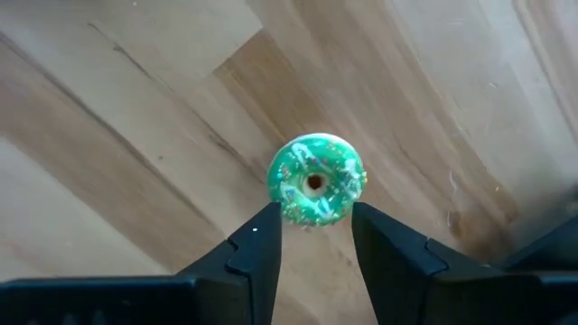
Q: In a straight line, how far is the small green sprinkled donut from the fingertips? Use centimetres. Digits only.
A: 4
